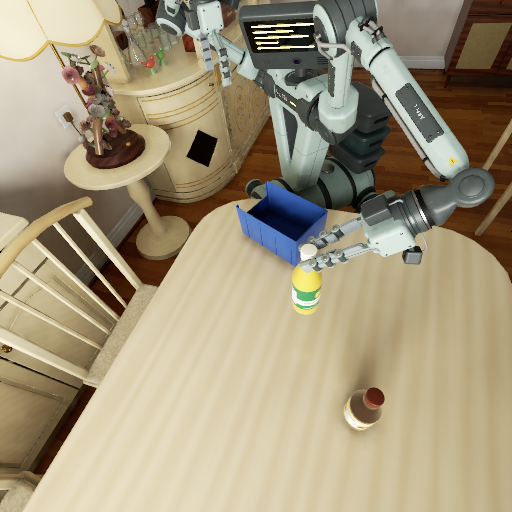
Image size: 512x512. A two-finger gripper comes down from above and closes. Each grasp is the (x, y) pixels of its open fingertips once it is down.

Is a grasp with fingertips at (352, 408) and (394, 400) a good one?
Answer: Yes

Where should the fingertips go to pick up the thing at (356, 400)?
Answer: [[352, 384], [387, 422]]

